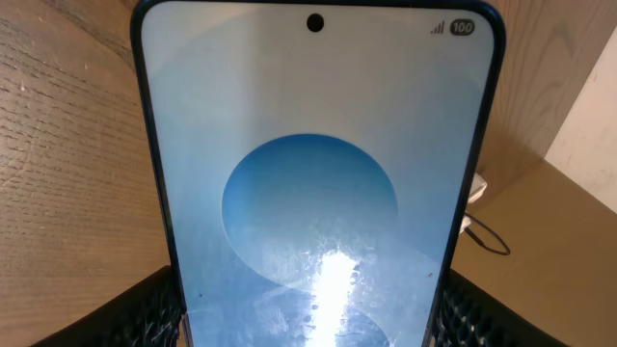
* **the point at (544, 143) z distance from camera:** 0.703 m
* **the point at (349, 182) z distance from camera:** 0.073 m
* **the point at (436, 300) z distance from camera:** 0.087 m
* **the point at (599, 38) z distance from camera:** 0.370 m
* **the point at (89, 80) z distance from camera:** 0.111 m
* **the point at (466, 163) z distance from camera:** 0.071 m
